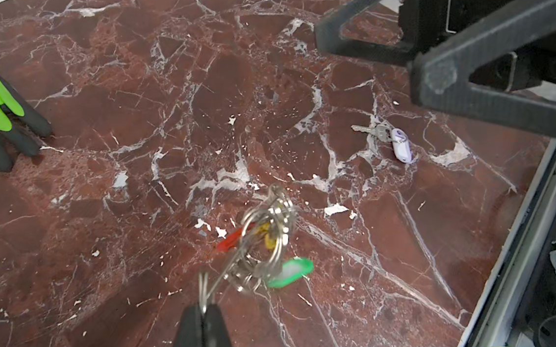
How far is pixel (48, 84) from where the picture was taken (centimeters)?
37.2
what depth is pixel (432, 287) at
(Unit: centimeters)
39.1
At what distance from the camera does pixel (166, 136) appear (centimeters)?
38.5
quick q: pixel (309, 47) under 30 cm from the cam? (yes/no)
No.
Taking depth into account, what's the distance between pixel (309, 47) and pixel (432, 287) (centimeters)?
34.2
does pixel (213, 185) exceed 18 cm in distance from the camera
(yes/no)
Yes.
